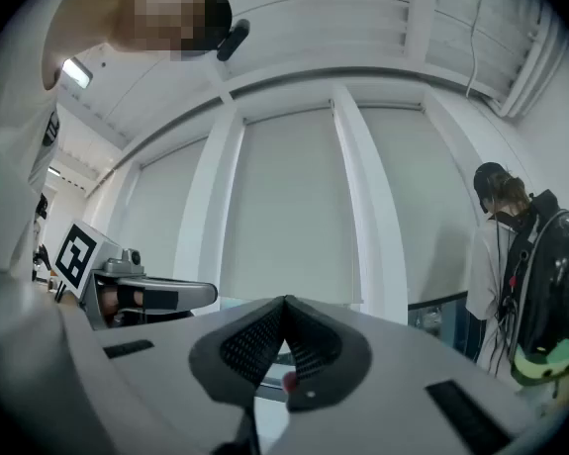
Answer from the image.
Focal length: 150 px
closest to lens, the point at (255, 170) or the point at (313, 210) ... point at (313, 210)
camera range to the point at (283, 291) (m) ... 0.678
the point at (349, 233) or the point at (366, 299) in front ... point at (366, 299)
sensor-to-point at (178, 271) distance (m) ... 0.662
